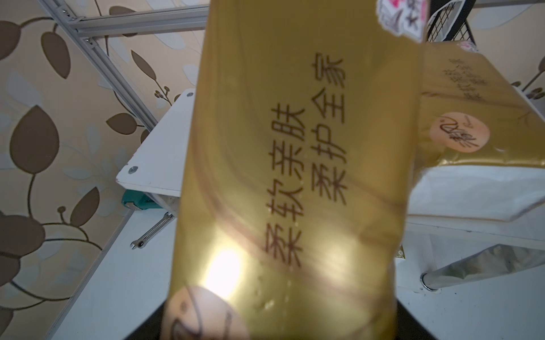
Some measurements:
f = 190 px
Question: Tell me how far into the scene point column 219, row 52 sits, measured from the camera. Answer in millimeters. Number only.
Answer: 65

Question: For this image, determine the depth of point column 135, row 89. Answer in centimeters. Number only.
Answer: 60

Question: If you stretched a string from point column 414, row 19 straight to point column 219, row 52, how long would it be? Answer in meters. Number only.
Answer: 0.07

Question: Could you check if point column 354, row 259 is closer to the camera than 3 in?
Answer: yes

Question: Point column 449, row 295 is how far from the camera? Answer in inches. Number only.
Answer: 16

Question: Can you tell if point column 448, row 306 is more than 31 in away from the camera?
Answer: no

